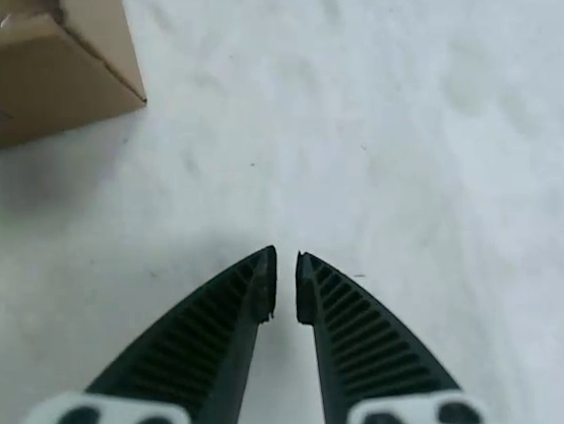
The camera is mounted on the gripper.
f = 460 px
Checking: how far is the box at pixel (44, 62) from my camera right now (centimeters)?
Around 12.5 cm.
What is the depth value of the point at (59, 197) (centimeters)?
Depth: 17.4 cm.
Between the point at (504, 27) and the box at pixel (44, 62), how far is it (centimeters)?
Roughly 15.3 cm.
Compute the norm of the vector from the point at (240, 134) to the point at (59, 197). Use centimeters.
I'd say 7.0 cm.
